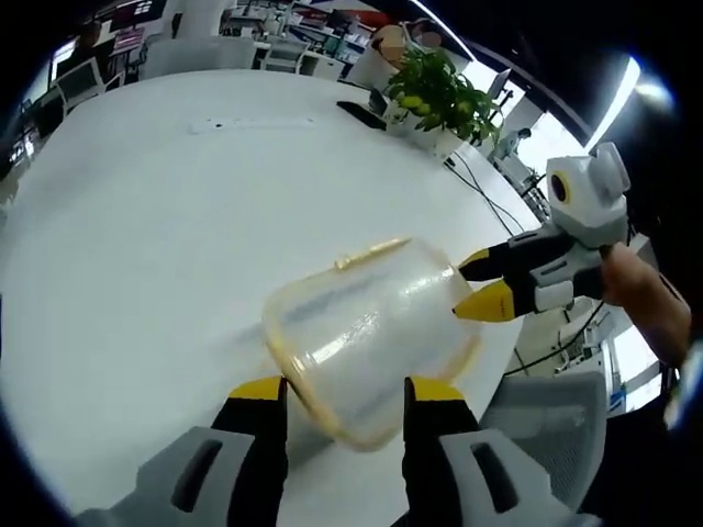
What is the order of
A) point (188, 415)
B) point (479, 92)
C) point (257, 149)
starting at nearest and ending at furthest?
point (188, 415) < point (257, 149) < point (479, 92)

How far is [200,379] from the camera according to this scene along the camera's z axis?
13.2cm

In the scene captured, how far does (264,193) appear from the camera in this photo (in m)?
0.26

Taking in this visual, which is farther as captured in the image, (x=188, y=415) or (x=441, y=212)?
(x=441, y=212)

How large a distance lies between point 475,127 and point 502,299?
2.147 feet

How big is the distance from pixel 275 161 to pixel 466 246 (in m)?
0.36

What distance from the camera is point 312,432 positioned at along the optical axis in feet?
0.48

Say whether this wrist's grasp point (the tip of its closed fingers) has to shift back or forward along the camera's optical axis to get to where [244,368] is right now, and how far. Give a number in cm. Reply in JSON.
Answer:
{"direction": "forward", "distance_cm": 2.8}

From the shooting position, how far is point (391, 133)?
60.4 cm

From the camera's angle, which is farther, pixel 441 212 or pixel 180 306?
pixel 441 212

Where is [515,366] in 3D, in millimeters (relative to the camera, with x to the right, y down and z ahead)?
(1518, 860, 1579)

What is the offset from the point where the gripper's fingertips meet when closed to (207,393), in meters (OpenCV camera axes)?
(-0.100, 0.038, 0.004)

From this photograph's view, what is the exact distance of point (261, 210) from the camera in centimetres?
24.0

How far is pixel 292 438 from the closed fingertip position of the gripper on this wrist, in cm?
8.5

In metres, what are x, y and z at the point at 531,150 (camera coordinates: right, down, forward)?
(3.554, -2.345, 3.007)

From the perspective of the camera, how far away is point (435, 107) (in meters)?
0.49

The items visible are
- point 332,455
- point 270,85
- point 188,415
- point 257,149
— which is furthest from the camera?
point 270,85

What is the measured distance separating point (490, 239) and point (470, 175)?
1.362ft

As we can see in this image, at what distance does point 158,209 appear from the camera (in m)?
0.18

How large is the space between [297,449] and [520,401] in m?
0.29

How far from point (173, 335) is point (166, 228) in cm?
11.0

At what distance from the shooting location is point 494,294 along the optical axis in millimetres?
139

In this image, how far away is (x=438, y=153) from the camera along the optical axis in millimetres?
602

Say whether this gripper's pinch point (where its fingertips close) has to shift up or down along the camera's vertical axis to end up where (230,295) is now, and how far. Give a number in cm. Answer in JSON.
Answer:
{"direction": "up", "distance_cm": 3.0}

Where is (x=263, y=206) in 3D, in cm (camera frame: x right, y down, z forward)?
(-9.7, -7.3, 24.4)

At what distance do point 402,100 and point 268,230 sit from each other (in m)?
0.54

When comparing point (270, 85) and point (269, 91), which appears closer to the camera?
point (269, 91)
